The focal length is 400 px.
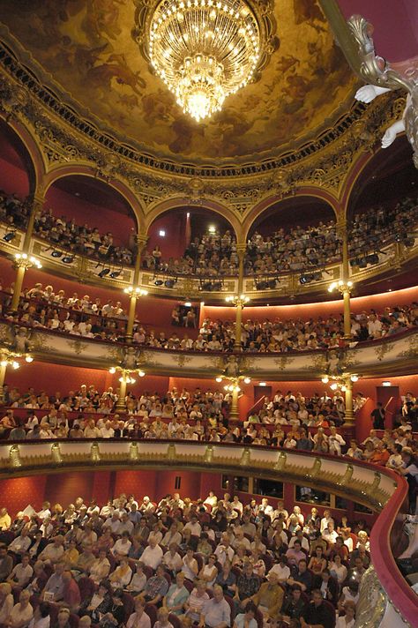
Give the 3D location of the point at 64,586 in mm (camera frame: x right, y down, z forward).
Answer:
(-2233, 4214, 6238)

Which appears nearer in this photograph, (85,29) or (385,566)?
(385,566)

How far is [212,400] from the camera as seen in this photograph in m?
16.3

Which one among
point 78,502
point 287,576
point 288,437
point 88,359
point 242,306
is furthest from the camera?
point 242,306

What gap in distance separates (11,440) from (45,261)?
7279mm

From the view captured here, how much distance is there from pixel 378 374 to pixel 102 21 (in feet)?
46.9

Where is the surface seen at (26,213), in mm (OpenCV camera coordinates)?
(-6804, -3755, 14977)

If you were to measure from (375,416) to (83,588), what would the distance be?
9509 mm

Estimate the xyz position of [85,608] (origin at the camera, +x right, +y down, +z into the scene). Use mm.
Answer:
(-1869, 4436, 6074)

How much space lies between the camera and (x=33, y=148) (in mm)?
15008

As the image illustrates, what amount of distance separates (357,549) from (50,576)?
5.20m

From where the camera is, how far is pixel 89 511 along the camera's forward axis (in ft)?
34.9

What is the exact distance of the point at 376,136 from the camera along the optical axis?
14227mm

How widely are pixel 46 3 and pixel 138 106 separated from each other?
446cm

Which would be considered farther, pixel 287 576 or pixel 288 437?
pixel 288 437

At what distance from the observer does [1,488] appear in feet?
38.6

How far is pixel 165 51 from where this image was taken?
11148 millimetres

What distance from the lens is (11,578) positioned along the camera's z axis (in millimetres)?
6754

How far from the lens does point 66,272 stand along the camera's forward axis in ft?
52.3

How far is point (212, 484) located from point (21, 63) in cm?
1628

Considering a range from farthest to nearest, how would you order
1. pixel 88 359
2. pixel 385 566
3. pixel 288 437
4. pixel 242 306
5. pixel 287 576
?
1. pixel 242 306
2. pixel 88 359
3. pixel 288 437
4. pixel 287 576
5. pixel 385 566

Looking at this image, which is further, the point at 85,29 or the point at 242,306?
the point at 242,306

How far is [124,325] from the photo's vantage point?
17.3 m
